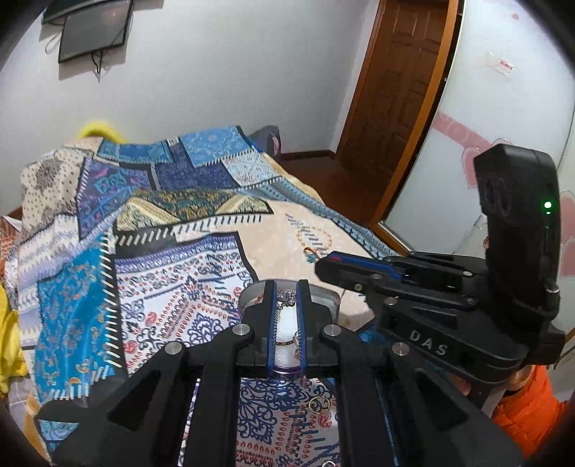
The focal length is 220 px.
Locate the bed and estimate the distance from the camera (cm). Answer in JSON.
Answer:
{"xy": [179, 287], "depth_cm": 21.2}

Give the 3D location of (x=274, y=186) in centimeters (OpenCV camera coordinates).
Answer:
(-3.5, -11.5, 55.6)

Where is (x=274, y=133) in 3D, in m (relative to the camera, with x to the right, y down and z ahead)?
(-0.095, -0.654, 1.369)

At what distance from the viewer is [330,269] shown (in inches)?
5.89

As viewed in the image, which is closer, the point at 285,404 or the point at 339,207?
the point at 285,404

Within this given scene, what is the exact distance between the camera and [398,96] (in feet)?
4.595

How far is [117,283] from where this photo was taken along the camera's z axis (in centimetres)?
18.7

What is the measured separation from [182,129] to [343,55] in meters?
1.482

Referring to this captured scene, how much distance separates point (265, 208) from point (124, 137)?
1209 millimetres

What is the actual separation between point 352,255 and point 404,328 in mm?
82

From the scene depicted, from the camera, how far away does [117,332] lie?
148 mm

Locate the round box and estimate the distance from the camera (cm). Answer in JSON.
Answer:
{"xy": [325, 296], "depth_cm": 21.2}

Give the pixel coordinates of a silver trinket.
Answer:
(286,297)

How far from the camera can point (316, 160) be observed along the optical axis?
83.28 inches

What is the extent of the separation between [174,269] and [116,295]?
80mm

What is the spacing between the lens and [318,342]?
0.075 metres

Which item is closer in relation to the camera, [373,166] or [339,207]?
[339,207]

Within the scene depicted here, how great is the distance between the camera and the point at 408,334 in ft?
0.259

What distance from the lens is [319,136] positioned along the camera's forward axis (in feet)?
6.525

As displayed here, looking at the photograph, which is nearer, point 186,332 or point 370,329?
point 186,332
